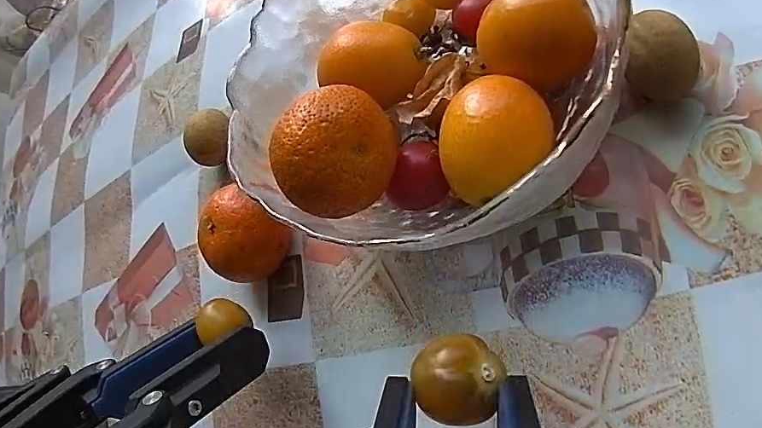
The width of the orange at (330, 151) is 1.4 in.
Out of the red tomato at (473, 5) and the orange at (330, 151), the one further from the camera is the red tomato.
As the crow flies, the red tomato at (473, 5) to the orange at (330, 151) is 2.8 in.
